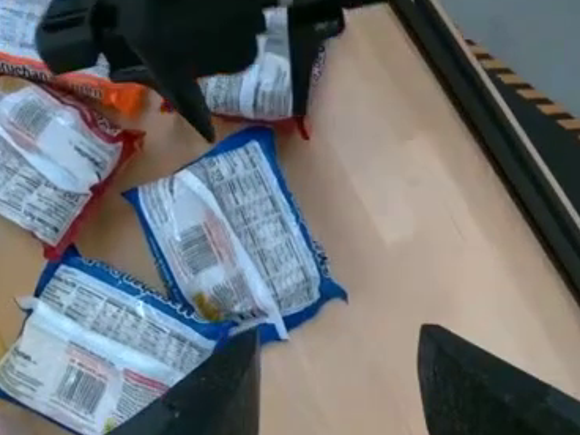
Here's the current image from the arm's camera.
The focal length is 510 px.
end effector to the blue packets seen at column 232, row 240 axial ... 23 centimetres
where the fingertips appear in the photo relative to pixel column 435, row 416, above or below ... above
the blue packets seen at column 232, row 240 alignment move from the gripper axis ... 5 centimetres left, 4 centimetres down
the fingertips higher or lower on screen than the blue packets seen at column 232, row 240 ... lower
